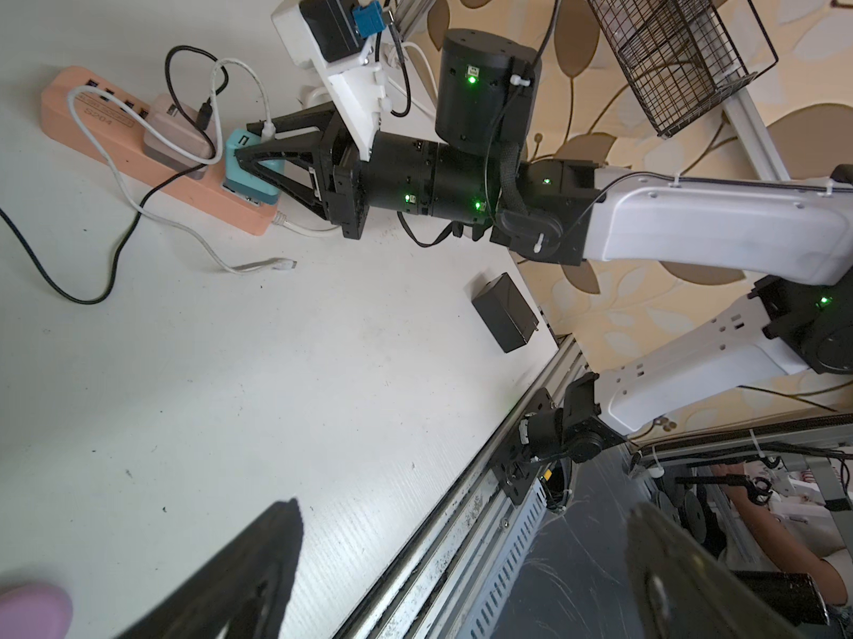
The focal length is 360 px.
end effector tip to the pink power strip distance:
0.374 m
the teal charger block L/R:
left
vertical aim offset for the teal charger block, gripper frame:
0.045 m up
